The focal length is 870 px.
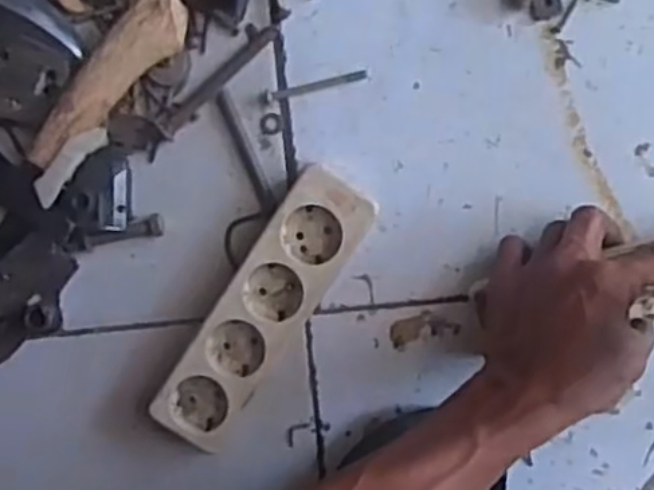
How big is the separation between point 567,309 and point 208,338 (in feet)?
0.74

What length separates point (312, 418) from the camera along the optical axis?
23.04 inches

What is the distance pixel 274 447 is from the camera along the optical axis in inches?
22.86

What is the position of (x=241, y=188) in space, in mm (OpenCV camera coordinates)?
(-57, -37, 581)

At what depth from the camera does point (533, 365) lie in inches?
18.71

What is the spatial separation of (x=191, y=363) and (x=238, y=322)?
40 millimetres

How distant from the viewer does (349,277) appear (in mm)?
577

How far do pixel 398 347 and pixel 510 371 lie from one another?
108 millimetres

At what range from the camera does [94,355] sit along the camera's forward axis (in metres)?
0.60

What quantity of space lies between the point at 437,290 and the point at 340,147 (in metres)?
0.11

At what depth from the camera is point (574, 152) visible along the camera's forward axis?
1.837ft

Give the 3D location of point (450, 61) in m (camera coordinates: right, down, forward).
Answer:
(0.079, -0.117, 0.565)

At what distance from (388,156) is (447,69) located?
0.07 meters

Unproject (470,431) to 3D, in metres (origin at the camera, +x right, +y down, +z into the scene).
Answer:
(0.075, 0.098, 0.453)

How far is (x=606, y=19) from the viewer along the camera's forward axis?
555mm

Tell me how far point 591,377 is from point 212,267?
25.3cm

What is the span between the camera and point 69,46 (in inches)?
22.21

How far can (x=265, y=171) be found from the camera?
0.58 m
